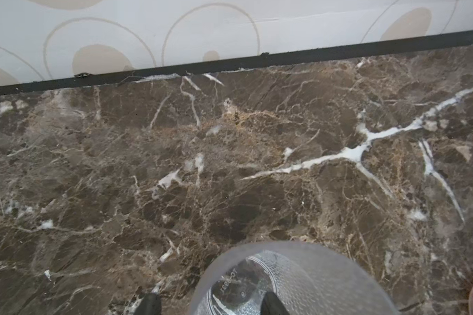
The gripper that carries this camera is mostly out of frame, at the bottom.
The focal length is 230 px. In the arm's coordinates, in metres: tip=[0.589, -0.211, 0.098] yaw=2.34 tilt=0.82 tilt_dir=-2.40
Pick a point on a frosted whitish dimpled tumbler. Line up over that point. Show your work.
Frosted whitish dimpled tumbler: pixel (266, 271)
Where the gripper would land: (204, 292)
Gap right in the picture ≈ 0.046 m
Gap up in the picture ≈ 0.013 m
Picture right, in the arm's axes = (cos(yaw), sin(yaw)) = (cos(2.34), sin(2.34)) = (-0.696, 0.718)
Picture up, in the arm's axes = (-sin(yaw), cos(yaw)) = (-0.718, -0.696)
Move = gap right · picture right + gap up · picture up = 0.046 · (-0.696, 0.718) + 0.013 · (-0.718, -0.696) = (-0.041, 0.024) m
Target = tip + move = (0.589, -0.211) + (-0.041, 0.024) = (0.548, -0.187) m
Distance to move = √((-0.041)² + 0.024²) = 0.048 m
Lined up before moving (within 0.02 m)? 0.048 ≥ 0.02, so no
